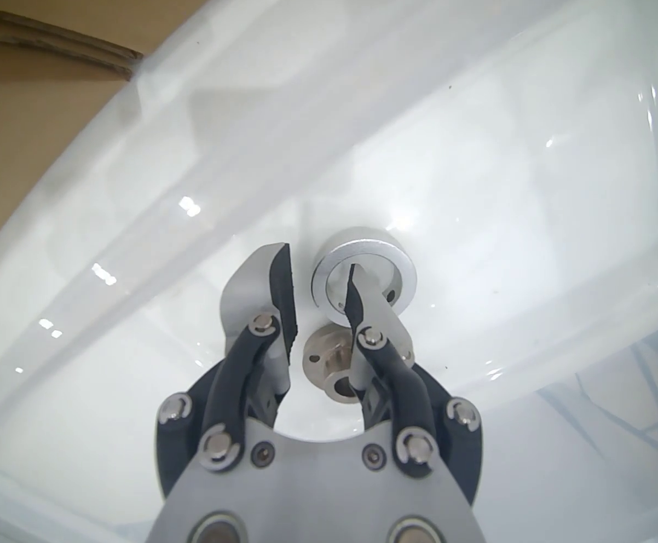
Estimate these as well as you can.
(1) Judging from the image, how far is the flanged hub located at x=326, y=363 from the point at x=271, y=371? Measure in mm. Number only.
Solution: 69
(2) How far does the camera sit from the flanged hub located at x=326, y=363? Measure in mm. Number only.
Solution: 145
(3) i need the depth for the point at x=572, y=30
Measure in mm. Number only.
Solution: 92
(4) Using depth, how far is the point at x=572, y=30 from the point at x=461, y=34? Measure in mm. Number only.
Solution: 47
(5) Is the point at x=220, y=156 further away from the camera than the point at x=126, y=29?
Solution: Yep
